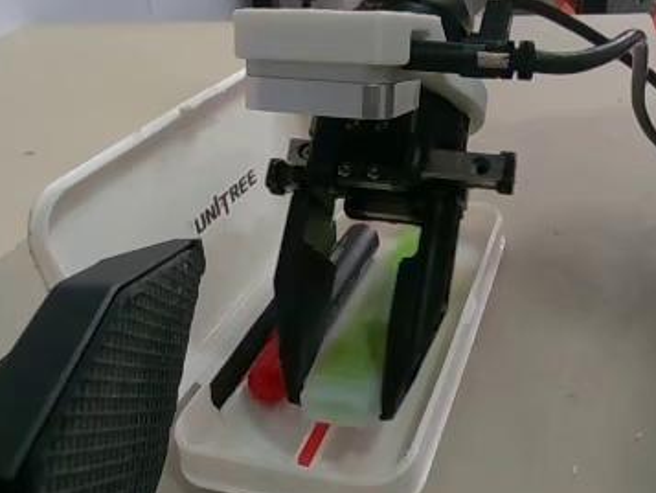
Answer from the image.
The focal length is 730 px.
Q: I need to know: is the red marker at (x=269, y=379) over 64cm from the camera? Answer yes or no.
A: No
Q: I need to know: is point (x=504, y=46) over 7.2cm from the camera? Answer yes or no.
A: Yes
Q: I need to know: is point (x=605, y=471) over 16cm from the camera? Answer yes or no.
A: Yes
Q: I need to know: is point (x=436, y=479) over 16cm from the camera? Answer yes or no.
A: Yes
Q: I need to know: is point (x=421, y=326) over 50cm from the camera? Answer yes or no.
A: No
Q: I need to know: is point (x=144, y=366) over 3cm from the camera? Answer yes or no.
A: Yes
